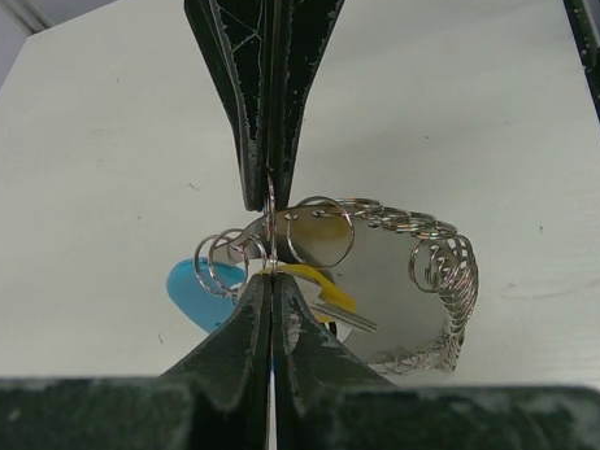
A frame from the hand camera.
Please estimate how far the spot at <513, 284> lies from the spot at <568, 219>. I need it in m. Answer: 0.051 metres
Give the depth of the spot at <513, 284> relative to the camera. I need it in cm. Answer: 29.2 centimetres
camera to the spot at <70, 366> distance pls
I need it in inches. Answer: 15.4 inches
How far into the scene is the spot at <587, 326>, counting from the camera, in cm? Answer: 26.6 centimetres
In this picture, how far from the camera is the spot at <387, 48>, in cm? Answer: 43.3 centimetres
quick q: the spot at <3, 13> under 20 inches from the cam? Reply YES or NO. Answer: NO
